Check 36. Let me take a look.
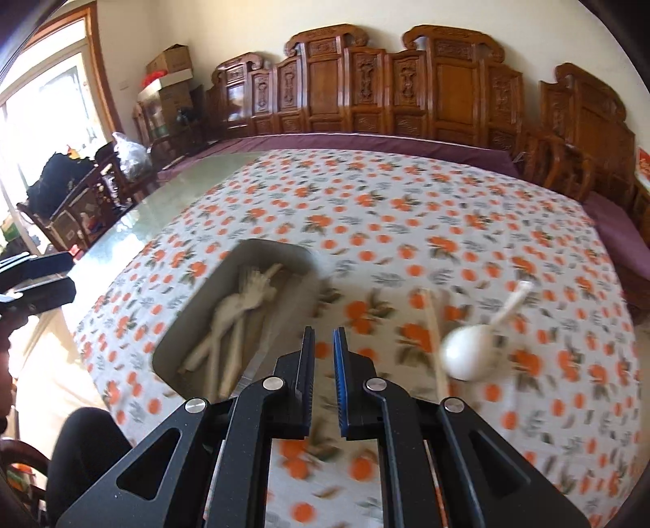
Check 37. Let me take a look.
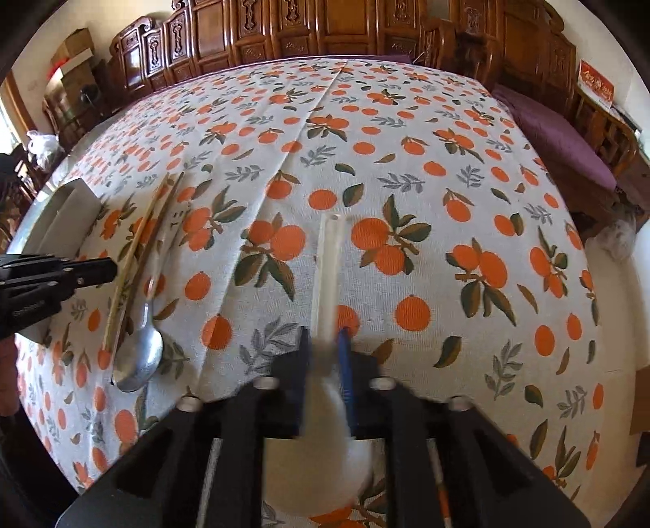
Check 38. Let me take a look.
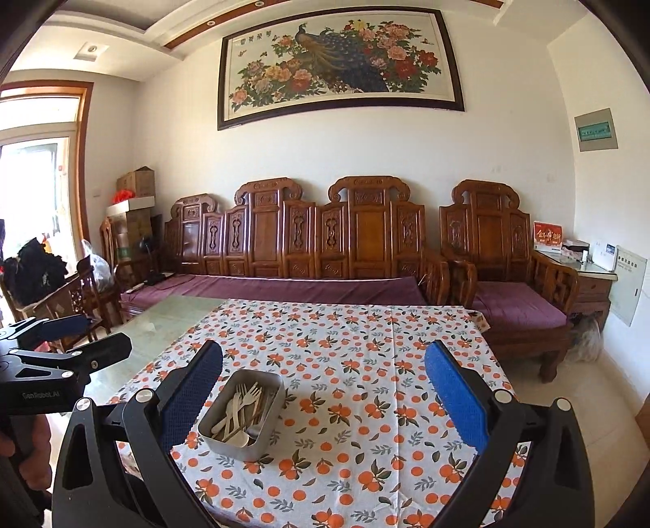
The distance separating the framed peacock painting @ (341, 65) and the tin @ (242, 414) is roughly 77.2 in.
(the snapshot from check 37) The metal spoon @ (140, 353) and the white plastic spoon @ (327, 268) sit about 5.4 in from each other.
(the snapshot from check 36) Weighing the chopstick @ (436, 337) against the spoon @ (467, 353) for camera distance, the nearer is the spoon.
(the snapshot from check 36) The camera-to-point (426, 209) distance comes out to 16.1 in.
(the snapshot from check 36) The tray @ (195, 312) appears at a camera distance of 10.5 in.
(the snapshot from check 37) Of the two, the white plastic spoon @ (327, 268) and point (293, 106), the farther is point (293, 106).
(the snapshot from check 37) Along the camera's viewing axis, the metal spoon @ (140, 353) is 5.0 in out.
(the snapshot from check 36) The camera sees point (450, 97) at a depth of 33.9 in.
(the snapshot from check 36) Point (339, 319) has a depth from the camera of 11.1 in.
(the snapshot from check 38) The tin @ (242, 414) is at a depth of 17.4 in.
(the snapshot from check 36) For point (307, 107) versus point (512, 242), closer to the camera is point (512, 242).
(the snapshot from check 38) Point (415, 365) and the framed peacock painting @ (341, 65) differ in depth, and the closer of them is point (415, 365).
